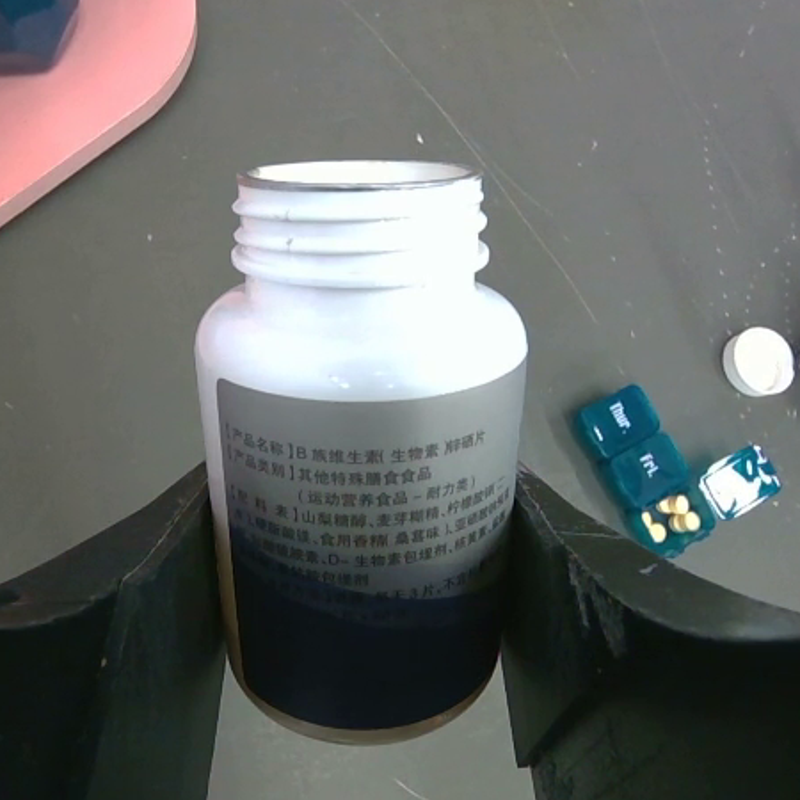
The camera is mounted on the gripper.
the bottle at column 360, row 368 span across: 46 millimeters
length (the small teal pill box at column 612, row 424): 43 millimeters
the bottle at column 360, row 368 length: 90 millimeters
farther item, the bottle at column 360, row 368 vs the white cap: The white cap
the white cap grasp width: 42 millimeters
